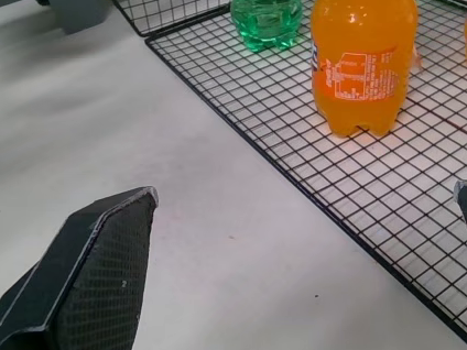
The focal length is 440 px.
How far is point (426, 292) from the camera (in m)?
0.209
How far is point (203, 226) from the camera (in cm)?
25.1
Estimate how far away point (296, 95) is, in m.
0.341
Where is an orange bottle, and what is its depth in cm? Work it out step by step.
Location: (365, 28)
Edge pixels: (310, 24), (417, 29)
Size in the image = sqrt((417 - 310)^2 + (29 - 24)^2) = 107 px
True size ≈ 6.5 cm
Distance from the camera = focal length * true size / size in the image = 440 * 6.5 / 107 = 26.7 cm
